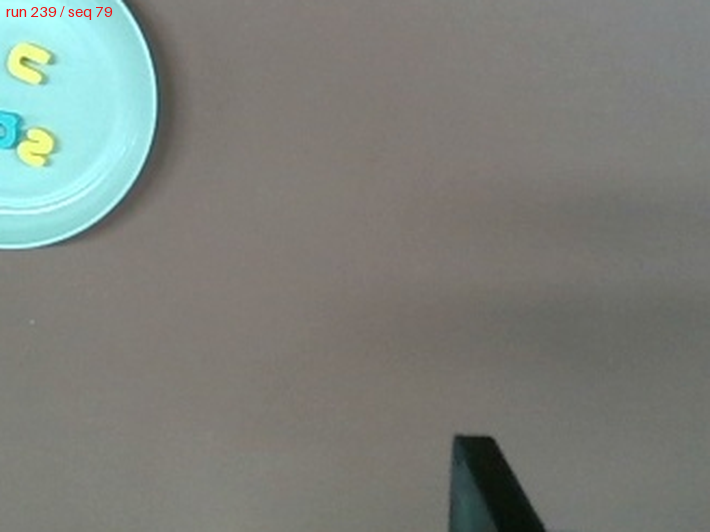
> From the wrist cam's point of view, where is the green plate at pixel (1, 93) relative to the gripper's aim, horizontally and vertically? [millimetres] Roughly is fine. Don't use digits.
One hundred fifty-nine millimetres to the left, fifty millimetres up
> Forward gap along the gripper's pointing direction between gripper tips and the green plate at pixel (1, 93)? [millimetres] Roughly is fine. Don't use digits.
Three hundred ninety-two millimetres
